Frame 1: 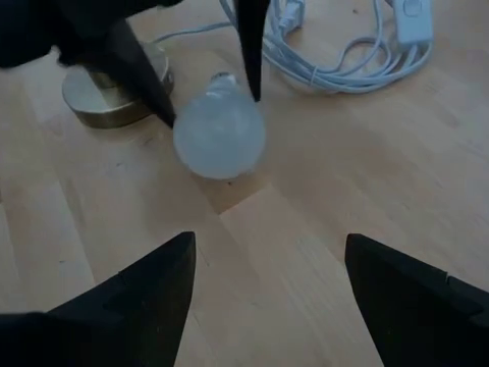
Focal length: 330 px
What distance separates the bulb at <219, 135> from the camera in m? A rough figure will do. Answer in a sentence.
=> The distance between the camera and the bulb at <219, 135> comes out to 0.21 metres.
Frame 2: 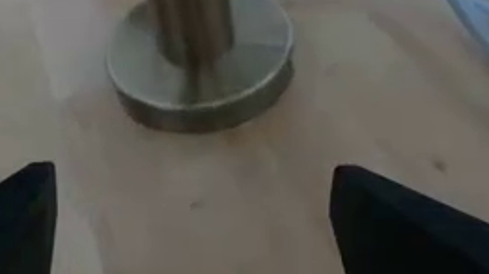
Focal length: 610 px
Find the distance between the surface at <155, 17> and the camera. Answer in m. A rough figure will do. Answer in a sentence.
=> In camera coordinates, the surface at <155, 17> has a depth of 0.28 metres.
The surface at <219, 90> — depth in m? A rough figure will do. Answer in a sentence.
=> Looking through the camera, the surface at <219, 90> is about 0.29 metres away.
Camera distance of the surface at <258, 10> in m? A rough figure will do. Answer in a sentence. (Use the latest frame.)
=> The camera depth at the surface at <258, 10> is 0.33 metres.
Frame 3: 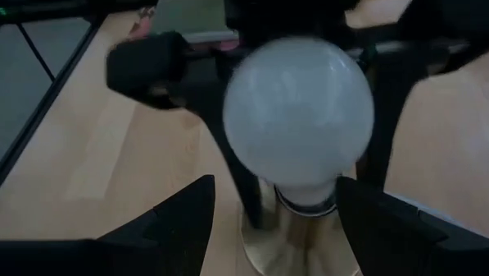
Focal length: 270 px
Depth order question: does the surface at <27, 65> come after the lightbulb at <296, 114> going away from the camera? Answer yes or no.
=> Yes.
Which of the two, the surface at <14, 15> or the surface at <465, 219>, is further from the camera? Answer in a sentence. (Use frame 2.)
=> Between the surface at <14, 15> and the surface at <465, 219>, the greater distance from the camera belongs to the surface at <14, 15>.
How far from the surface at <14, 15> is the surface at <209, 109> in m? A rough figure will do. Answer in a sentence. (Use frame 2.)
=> The actual distance between the surface at <209, 109> and the surface at <14, 15> is close to 0.17 metres.
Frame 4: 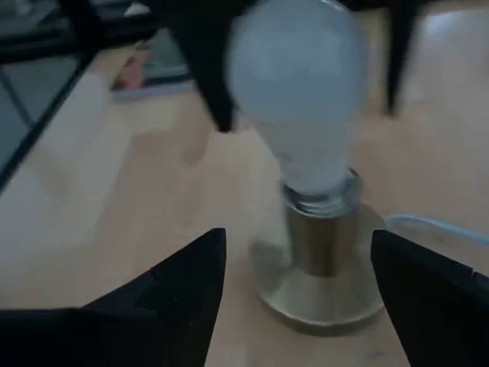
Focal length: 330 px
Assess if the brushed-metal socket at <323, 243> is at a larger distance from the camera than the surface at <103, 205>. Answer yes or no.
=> No.
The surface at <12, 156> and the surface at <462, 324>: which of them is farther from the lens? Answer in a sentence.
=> Ranking the surface at <12, 156> and the surface at <462, 324> by depth, the farther comes out as the surface at <12, 156>.
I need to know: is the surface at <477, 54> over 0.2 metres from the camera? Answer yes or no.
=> Yes.
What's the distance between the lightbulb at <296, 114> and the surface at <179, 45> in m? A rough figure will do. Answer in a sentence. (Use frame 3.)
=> A straight line from the lightbulb at <296, 114> to the surface at <179, 45> would be 0.07 metres long.
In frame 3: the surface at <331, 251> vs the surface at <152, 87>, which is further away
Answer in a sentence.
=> Of the surface at <331, 251> and the surface at <152, 87>, the one sitting further away is the surface at <331, 251>.
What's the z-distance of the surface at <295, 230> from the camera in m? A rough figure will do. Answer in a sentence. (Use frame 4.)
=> The surface at <295, 230> lies at roughly 0.18 metres from the camera.
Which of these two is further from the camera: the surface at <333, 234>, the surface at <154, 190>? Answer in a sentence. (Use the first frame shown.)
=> Of the surface at <333, 234> and the surface at <154, 190>, the camera is farther from the surface at <154, 190>.
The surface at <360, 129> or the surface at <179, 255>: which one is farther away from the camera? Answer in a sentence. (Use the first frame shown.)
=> Comparing the surface at <360, 129> with the surface at <179, 255>, the object at greater depth is the surface at <360, 129>.
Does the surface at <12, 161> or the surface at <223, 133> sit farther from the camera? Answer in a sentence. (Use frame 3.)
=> As for the surface at <12, 161> and the surface at <223, 133>, the farther away is the surface at <12, 161>.
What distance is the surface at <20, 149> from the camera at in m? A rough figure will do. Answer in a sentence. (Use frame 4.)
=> The camera depth at the surface at <20, 149> is 0.39 metres.
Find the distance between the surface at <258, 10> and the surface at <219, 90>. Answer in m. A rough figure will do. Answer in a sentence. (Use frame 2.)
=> As the crow flies, the surface at <258, 10> to the surface at <219, 90> is 0.06 metres.
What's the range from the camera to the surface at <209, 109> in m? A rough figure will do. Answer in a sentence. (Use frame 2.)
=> In camera coordinates, the surface at <209, 109> has a depth of 0.29 metres.
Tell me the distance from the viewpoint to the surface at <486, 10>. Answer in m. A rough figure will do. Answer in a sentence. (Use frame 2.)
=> In camera coordinates, the surface at <486, 10> has a depth of 0.31 metres.
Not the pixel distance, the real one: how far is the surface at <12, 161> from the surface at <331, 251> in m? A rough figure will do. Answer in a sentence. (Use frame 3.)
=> A straight line from the surface at <12, 161> to the surface at <331, 251> would be 0.34 metres long.
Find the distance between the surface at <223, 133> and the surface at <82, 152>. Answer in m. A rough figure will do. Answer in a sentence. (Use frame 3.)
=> In the real scene, the surface at <223, 133> and the surface at <82, 152> are separated by 0.23 metres, point to point.
